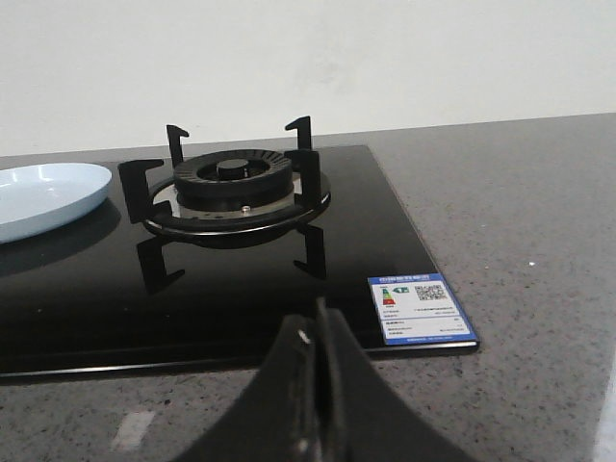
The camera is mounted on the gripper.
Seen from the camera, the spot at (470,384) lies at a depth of 0.22 m.
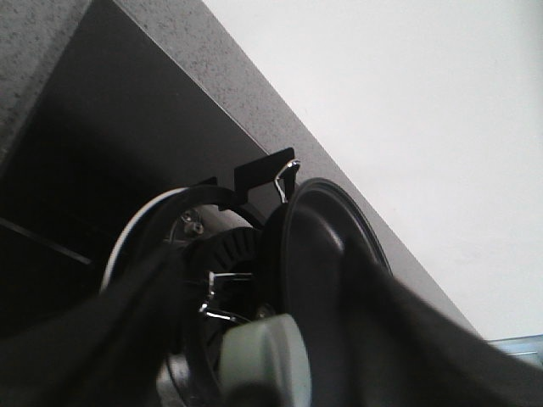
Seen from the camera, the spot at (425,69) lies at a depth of 0.42 m.
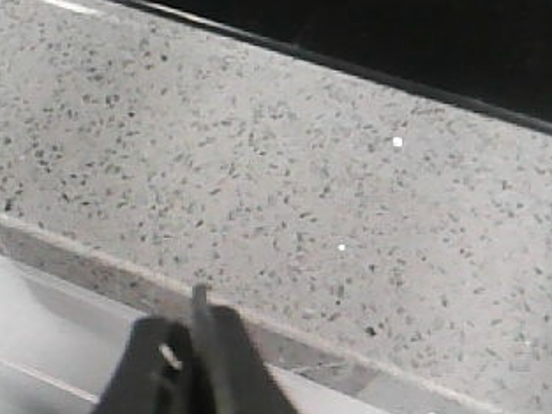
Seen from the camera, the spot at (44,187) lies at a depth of 0.26 m.
